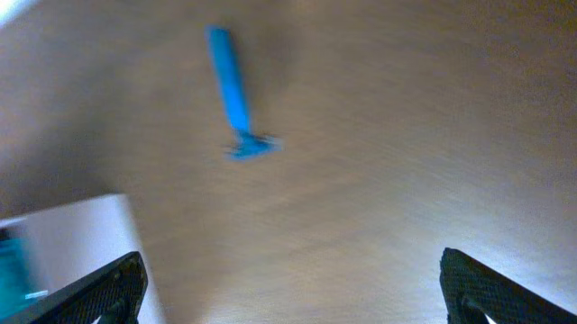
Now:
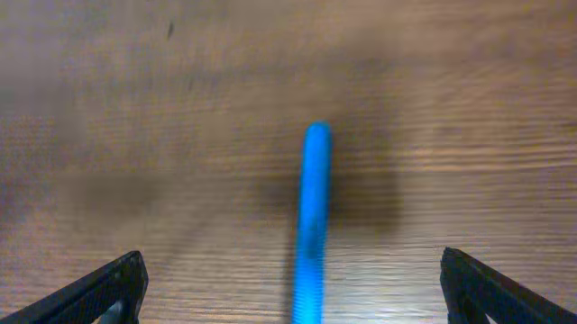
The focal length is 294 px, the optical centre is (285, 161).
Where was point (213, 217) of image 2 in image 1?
[192, 93]
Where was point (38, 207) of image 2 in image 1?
[121, 122]
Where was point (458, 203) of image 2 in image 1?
[296, 35]
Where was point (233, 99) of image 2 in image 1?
[180, 34]
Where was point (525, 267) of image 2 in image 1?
[337, 52]
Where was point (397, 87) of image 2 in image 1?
out of view
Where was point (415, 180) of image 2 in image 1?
[273, 33]
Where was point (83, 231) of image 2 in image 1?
[142, 125]
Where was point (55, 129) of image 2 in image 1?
[113, 85]
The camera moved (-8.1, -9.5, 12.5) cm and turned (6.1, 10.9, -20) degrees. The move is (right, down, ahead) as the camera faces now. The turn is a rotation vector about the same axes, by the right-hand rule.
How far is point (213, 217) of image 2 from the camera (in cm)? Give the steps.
Match in image 1: (192, 93)
Lens distortion: small
With the camera's turn undone = (192, 93) rotated by (-6.1, -10.9, 20) degrees = (156, 82)
Disparity in y = 82 − 217 = -135 px
Pixels from centre = 82 − 161 = -79 px
Depth = (focal length × move down − pixels from centre × move ahead) ÷ disparity = (294 × (-9.5) − (-79) × 12.5) ÷ (-135) = (-2793 − (-987.5)) ÷ (-135) = -1805.5 ÷ (-135) = 13.4 cm
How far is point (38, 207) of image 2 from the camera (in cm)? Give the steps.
Match in image 1: (121, 122)
Lens distortion: small
With the camera's turn undone = (121, 122) rotated by (-6.1, -10.9, 20) degrees = (65, 80)
Disparity in y = 80 − 207 = -127 px
Pixels from centre = 80 − 161 = -81 px
Depth = (focal length × move down − pixels from centre × move ahead) ÷ disparity = (294 × (-9.5) − (-81) × 12.5) ÷ (-127) = (-2793 − (-1012.5)) ÷ (-127) = -1780.5 ÷ (-127) = 14.0 cm
